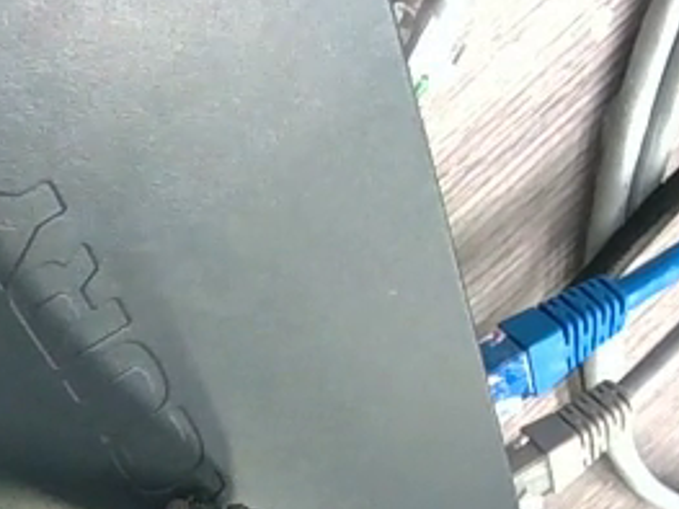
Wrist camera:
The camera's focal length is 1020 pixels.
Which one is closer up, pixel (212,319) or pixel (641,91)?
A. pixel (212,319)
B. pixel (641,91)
A
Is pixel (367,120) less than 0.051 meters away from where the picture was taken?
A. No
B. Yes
A
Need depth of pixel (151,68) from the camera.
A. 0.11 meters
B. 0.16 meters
A
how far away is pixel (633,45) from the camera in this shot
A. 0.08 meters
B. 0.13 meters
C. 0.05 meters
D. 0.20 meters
D
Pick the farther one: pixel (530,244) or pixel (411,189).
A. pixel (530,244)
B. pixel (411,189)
A
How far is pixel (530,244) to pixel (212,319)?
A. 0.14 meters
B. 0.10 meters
B
